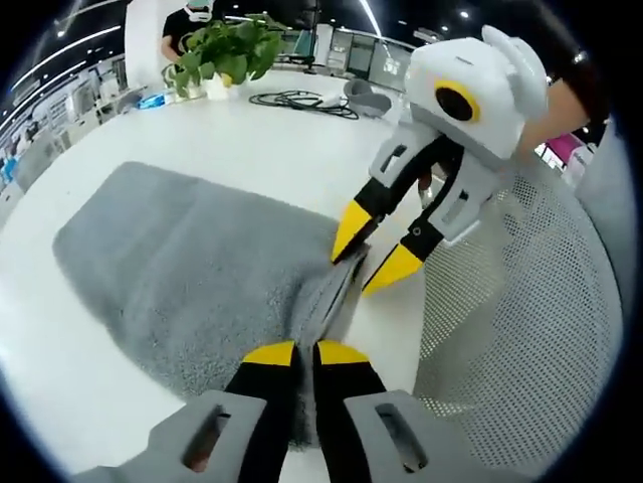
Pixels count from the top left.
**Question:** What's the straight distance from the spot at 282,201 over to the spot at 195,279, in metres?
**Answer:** 0.124 metres

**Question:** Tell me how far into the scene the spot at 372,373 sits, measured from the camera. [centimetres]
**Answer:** 7.4 centimetres

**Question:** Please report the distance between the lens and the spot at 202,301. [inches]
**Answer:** 5.1 inches

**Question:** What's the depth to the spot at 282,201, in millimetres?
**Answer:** 224 millimetres

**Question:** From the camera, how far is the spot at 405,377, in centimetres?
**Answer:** 12.7 centimetres

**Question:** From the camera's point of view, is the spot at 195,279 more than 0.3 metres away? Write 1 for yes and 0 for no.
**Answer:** 0

